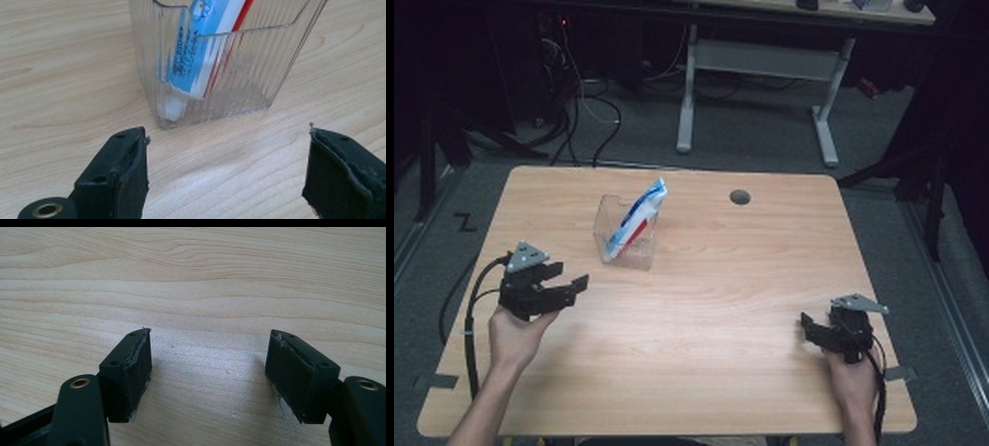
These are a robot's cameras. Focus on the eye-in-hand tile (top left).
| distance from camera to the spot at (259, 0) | 26.6 centimetres |
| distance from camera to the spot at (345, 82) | 30.1 centimetres |
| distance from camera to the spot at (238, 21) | 21.8 centimetres |
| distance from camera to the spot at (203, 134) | 24.4 centimetres |
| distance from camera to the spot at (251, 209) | 20.8 centimetres |
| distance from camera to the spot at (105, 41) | 30.2 centimetres |
